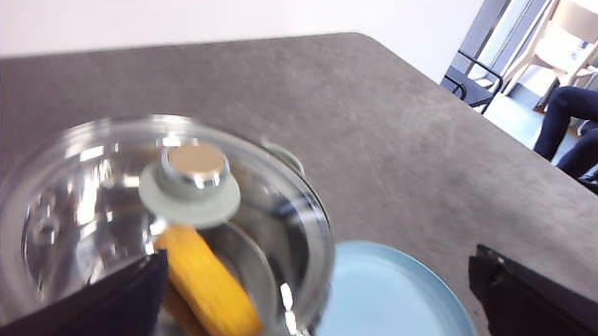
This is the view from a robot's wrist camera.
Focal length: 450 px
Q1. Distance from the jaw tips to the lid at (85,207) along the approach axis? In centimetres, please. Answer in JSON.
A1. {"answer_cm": 21.7}

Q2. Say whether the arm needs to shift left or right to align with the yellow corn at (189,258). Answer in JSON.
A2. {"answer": "left"}

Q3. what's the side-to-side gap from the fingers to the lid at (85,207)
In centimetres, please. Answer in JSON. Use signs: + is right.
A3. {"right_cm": -19.0}

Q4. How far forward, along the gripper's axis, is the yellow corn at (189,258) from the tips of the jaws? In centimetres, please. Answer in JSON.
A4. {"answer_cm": 21.4}

